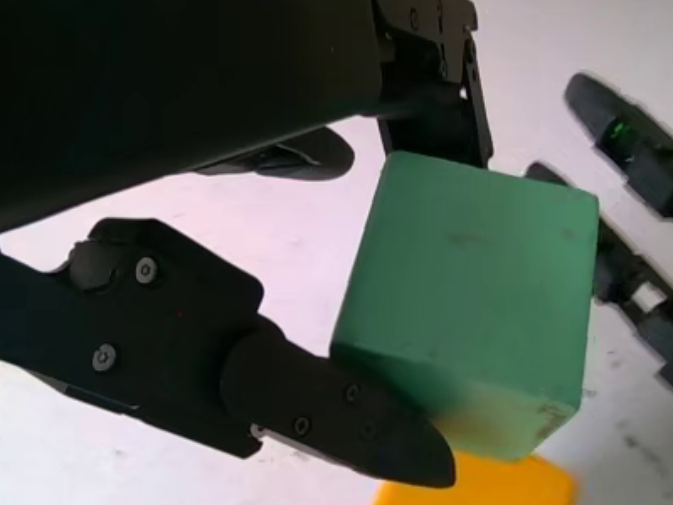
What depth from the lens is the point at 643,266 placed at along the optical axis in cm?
28.3

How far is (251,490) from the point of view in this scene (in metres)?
0.257

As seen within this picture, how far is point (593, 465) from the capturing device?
0.968 feet

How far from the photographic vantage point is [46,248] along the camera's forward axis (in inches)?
13.50

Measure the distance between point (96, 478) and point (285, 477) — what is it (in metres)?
0.073

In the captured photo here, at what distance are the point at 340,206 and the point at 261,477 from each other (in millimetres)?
177

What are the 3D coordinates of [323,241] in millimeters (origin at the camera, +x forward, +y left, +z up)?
(366, 7, 6)

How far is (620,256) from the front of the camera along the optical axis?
28.1 centimetres

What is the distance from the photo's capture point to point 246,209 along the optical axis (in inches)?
14.65

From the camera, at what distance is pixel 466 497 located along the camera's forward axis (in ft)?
0.605

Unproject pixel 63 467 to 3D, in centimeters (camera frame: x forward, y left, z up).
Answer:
(25.4, 10.7, -8.4)

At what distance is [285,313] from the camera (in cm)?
32.5

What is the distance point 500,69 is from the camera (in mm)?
549

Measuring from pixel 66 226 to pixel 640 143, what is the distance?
282 millimetres

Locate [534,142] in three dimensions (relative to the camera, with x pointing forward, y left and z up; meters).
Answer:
(0.482, -0.144, 0.080)
